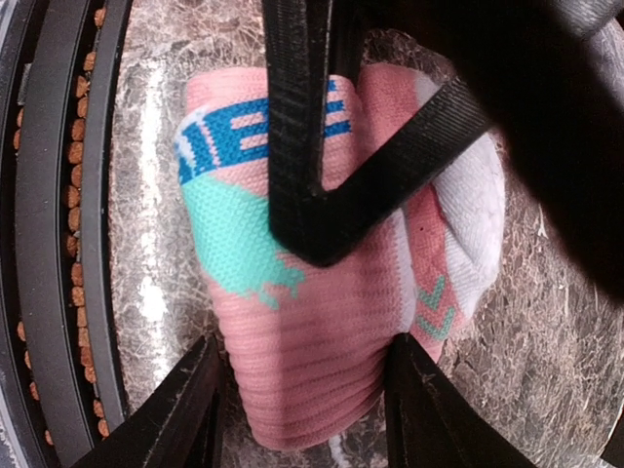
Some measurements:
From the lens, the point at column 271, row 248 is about 7.0cm away.
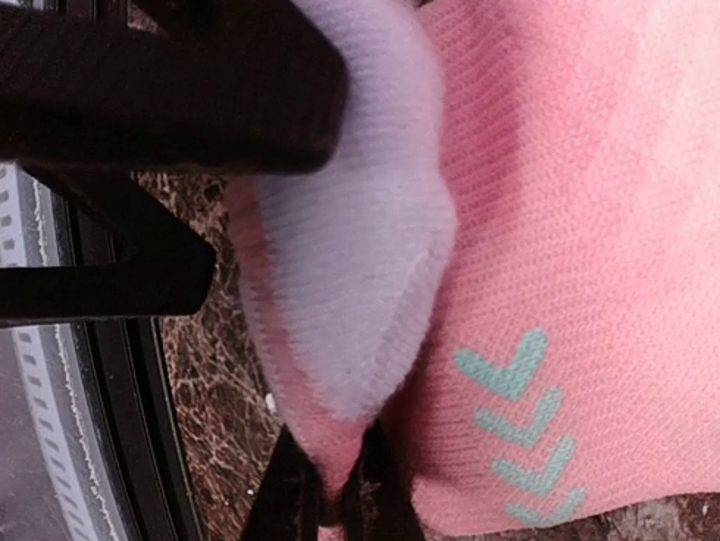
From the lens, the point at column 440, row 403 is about 7.6cm away.
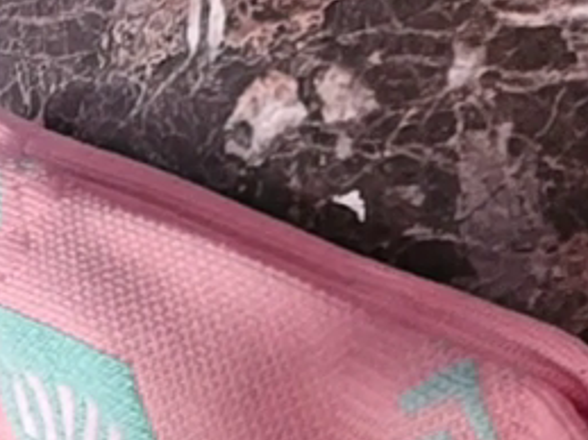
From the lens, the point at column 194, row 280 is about 11.0cm away.
